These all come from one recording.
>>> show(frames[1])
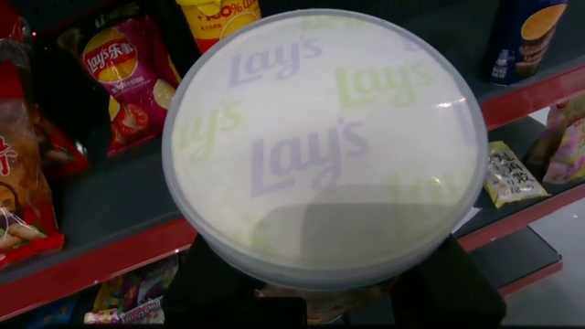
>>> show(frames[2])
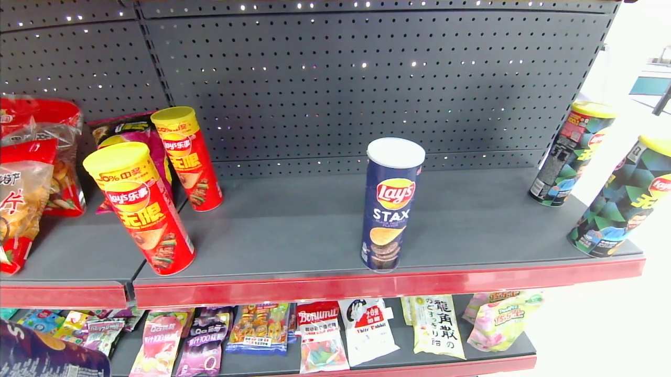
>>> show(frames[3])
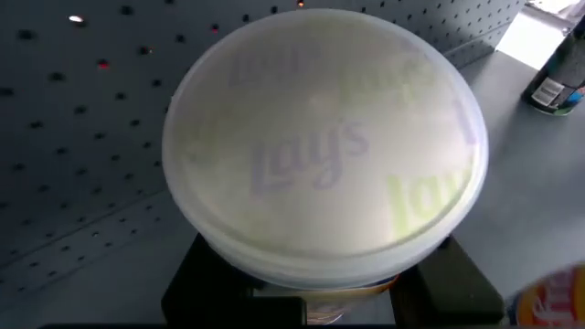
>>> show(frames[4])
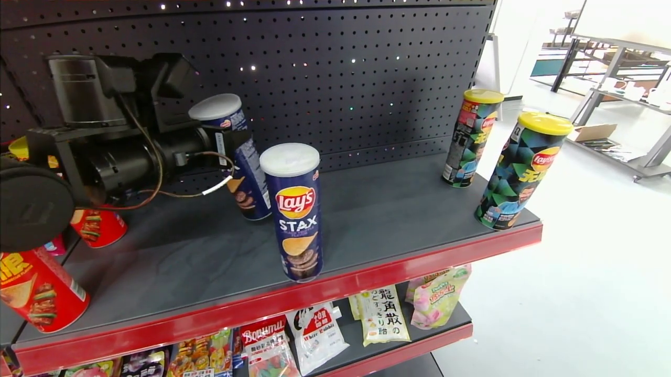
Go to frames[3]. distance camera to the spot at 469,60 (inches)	19.8
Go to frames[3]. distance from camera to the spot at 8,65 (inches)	7.0
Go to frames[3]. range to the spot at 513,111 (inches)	16.9
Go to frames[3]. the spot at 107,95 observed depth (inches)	8.6
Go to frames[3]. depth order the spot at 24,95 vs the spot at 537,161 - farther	spot at 537,161
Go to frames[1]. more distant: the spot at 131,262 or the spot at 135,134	spot at 135,134
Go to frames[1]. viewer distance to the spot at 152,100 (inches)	17.1
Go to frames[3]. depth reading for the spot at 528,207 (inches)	12.8
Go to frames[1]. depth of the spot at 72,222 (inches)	14.8
